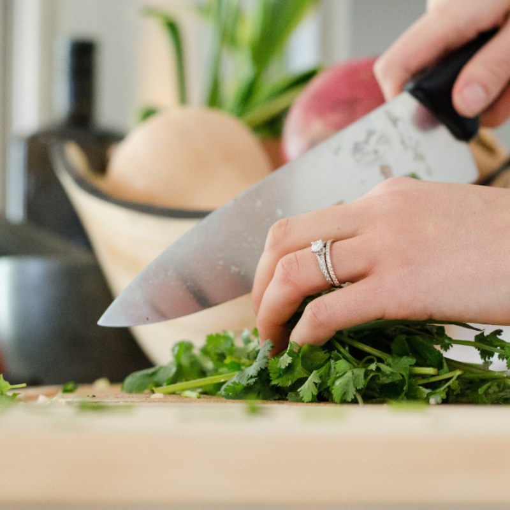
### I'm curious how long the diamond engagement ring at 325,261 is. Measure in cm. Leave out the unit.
2.2

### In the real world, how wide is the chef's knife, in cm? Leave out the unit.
4.0

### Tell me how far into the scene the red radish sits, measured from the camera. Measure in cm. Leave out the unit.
72.0

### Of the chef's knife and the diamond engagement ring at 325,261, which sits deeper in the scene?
chef's knife

